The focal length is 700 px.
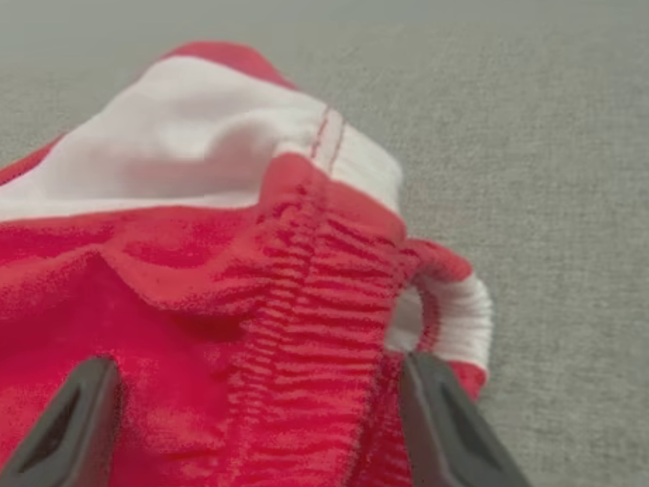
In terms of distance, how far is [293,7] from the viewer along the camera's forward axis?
2.044ft

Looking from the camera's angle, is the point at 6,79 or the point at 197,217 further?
the point at 6,79

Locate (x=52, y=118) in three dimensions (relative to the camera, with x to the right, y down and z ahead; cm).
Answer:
(-11.2, -5.2, 28.3)

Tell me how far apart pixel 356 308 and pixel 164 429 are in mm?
34

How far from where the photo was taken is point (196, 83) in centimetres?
12.1

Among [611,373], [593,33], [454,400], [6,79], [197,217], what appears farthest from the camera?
[6,79]

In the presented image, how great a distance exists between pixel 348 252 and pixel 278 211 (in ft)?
0.040

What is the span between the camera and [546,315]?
148mm

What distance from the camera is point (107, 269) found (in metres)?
0.111

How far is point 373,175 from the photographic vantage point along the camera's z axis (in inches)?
4.57

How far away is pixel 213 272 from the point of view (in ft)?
0.338

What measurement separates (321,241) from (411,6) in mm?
537

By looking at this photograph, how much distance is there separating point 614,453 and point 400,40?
0.650ft

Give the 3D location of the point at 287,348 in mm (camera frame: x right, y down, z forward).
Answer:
(-5, 15, 97)

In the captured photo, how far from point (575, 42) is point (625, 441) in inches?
6.47

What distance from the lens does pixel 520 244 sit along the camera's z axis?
0.545ft

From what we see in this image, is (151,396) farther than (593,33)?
No

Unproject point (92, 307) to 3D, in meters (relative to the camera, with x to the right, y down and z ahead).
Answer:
(-0.039, 0.011, 0.113)

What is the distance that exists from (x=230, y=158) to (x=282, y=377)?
0.039 m

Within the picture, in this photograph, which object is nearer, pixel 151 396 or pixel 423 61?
pixel 151 396

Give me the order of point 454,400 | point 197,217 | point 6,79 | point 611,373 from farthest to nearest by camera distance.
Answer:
point 6,79 > point 611,373 > point 197,217 > point 454,400

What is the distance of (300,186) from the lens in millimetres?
106

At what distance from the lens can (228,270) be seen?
10.2 centimetres
